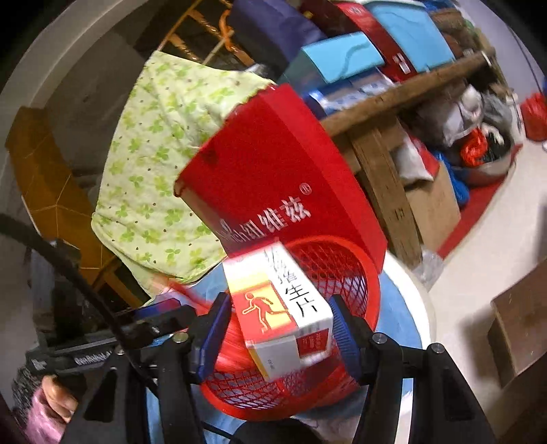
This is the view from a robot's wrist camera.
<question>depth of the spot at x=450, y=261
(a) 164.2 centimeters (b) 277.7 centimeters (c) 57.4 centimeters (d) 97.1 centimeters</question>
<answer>c</answer>
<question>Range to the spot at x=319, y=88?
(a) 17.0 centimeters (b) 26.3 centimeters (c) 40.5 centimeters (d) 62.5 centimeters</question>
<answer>c</answer>
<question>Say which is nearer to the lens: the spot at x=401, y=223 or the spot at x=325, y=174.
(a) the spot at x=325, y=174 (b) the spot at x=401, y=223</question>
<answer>a</answer>
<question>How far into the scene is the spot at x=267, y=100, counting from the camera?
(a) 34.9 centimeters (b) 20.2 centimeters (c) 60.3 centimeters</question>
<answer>b</answer>
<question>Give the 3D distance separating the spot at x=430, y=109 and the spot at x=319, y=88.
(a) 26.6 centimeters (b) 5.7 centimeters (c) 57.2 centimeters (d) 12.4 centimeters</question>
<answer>c</answer>
